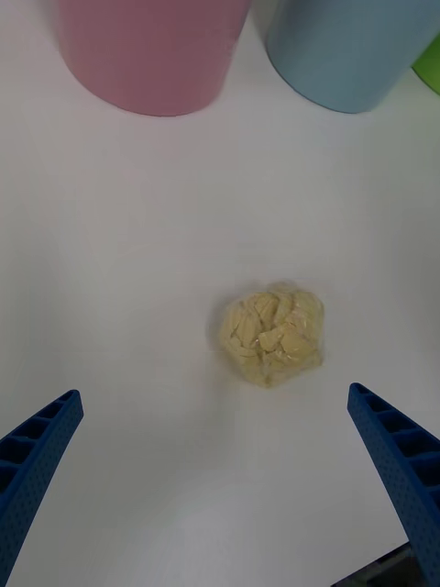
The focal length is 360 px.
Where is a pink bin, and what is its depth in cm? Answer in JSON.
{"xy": [158, 58], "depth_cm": 26.7}
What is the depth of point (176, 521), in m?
0.213
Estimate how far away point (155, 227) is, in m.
0.280
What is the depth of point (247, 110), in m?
0.352
